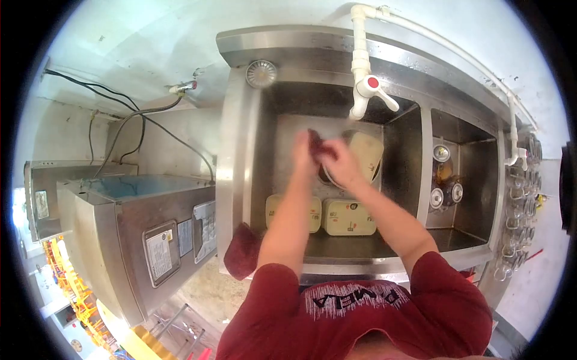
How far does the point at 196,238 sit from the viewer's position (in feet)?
1.469

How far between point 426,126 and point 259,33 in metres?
0.518

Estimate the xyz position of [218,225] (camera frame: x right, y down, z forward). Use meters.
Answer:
(-0.190, 0.096, 0.438)

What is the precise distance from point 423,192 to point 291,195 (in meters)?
0.359

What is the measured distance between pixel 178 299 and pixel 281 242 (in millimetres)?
1704

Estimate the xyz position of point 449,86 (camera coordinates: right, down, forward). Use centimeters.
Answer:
(41.8, -27.4, 29.9)

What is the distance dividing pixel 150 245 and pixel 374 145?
0.706 metres

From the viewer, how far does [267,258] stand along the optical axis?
34.3cm

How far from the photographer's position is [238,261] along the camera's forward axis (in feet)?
1.404

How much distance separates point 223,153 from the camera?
1.383 feet

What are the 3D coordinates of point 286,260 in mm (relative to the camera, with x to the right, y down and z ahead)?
(-13, 143, 348)

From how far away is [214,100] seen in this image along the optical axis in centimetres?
70.1

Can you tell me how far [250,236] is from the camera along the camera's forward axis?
447mm

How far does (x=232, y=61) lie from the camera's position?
372 millimetres

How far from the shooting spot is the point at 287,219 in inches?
14.73

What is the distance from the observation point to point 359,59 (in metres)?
0.215
